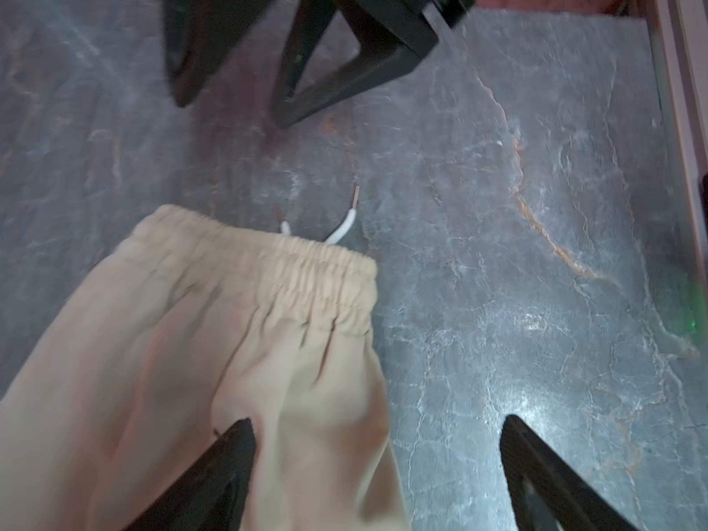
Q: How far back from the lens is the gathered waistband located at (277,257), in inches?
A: 6.8
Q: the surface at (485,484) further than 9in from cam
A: No.
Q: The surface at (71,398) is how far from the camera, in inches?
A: 6.3
